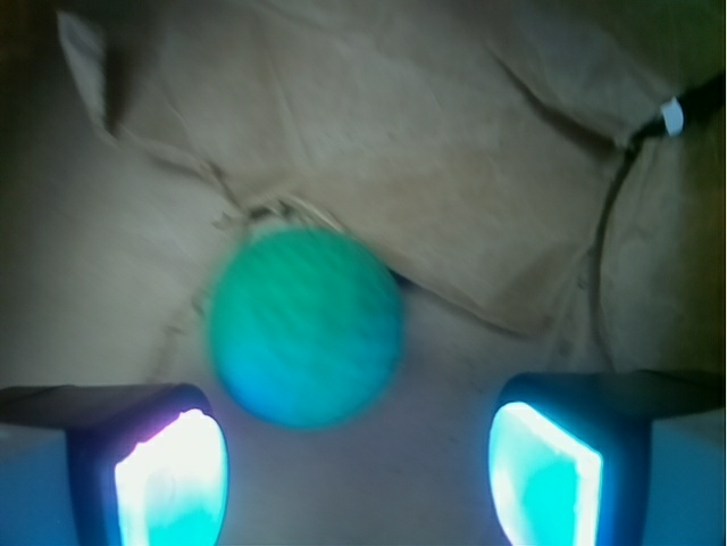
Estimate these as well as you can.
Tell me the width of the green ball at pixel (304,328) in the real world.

About 3.5 centimetres.

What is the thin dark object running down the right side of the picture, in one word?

Cable

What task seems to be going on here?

Picking up a round object

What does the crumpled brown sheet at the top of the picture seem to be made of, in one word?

Paper

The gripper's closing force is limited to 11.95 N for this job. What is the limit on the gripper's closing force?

The closing force is limited to 11.95 N.

